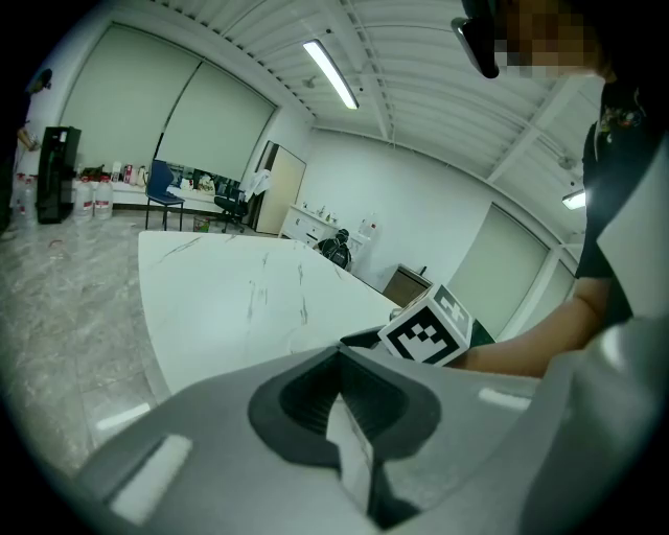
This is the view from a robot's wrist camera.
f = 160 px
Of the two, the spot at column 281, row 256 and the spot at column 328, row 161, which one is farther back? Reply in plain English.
The spot at column 328, row 161 is deeper.

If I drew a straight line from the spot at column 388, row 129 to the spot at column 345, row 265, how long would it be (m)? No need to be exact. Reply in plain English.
Straight line: 2.6m.

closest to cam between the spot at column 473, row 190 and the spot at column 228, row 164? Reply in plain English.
The nearer one is the spot at column 473, row 190.

